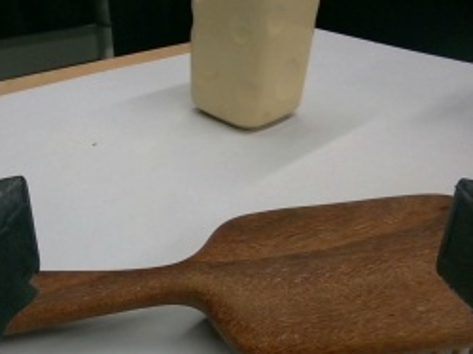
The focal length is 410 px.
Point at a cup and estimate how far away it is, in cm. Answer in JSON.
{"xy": [254, 14], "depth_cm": 29.4}
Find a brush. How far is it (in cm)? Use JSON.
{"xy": [313, 283], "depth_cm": 15.4}
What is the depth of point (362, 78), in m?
0.481
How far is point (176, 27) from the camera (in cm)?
223.9
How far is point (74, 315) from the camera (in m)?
0.166
